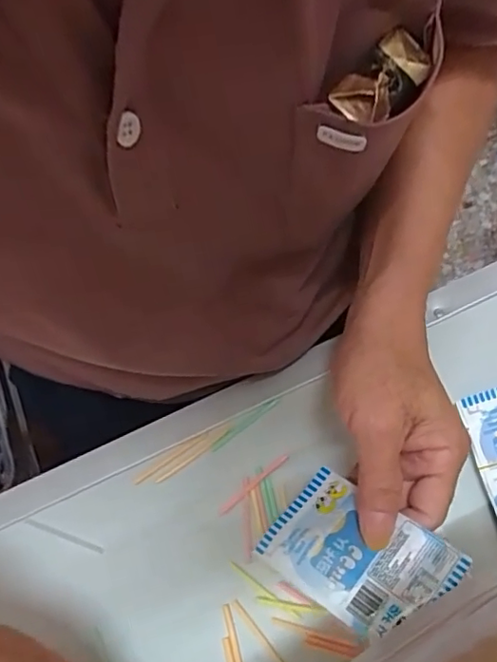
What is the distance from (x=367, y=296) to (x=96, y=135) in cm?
14.8

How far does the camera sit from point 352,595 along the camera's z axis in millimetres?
259

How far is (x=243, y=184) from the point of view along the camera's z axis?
268mm

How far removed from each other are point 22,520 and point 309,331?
23.8 cm

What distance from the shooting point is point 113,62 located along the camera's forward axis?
214 mm

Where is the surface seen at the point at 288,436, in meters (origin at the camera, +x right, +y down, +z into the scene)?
(0.030, 0.079, 0.396)

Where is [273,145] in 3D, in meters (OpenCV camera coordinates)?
(0.014, -0.068, 0.256)

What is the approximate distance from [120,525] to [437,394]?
0.780 feet

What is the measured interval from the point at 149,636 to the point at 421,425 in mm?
227

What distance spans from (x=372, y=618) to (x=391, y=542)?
41 mm

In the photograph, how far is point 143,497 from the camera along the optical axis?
0.393m

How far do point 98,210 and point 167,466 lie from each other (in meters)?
0.205

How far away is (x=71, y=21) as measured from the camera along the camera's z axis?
0.205 m

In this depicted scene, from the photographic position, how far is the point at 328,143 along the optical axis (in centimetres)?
25.7

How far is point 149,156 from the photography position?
24.0cm

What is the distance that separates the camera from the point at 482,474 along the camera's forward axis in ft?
1.116

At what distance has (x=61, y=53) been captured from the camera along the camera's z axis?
20.9cm

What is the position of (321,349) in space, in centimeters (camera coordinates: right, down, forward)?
(5.7, 1.8, 41.7)
